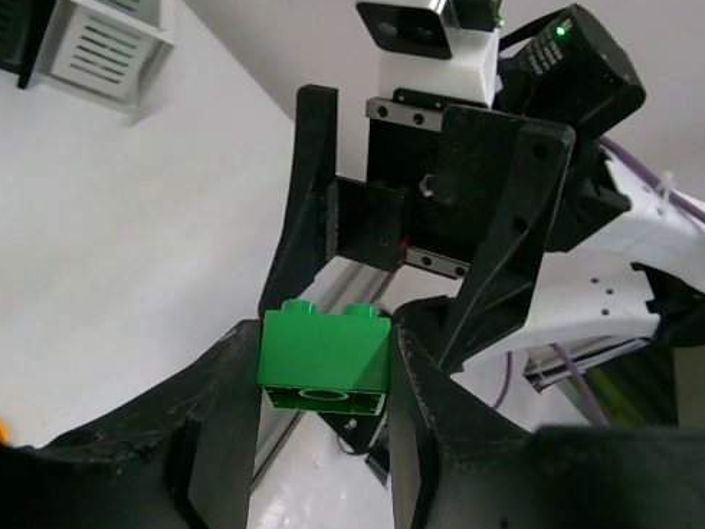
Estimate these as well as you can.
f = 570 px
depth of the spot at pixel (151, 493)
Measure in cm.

6.1

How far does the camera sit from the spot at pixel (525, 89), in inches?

12.5

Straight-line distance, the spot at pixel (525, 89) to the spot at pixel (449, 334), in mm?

157

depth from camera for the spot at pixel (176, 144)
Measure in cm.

67.8

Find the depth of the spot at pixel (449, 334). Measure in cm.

24.4

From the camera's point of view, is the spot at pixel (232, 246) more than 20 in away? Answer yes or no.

Yes

